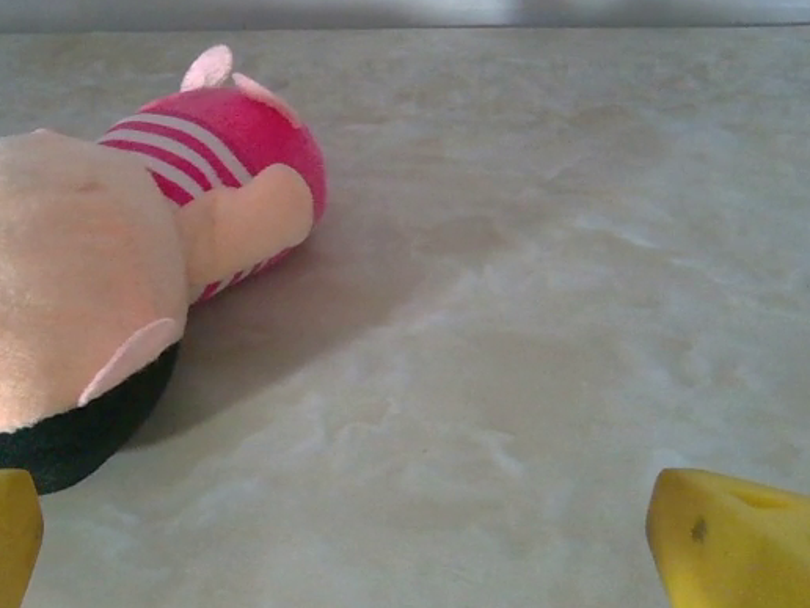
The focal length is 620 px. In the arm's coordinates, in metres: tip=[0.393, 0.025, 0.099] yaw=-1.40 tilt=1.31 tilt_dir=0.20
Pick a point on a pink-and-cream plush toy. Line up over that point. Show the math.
Pink-and-cream plush toy: pixel (44, 286)
Going straight down, the gripper lands: below the picture
Error right in the picture ≈ -0.072 m
Error up in the picture ≈ 0.060 m
Picture right, in the arm's axes = (cos(yaw), sin(yaw)) = (cos(-1.40), sin(-1.40)) = (0.170, -0.985)
Picture up, in the arm's axes = (-sin(yaw), cos(yaw)) = (0.985, 0.170)
Move = error right × picture right + error up × picture up = -0.072 × (0.170, -0.985) + 0.060 × (0.985, 0.170) = (0.047, 0.081) m
Target = tip + move = (0.393, 0.025) + (0.047, 0.081) = (0.440, 0.106) m
Length of the move = √(0.047² + 0.081²) = 0.094 m
Lined up before moving (within 0.02 m)? 0.094 ≥ 0.02, so no
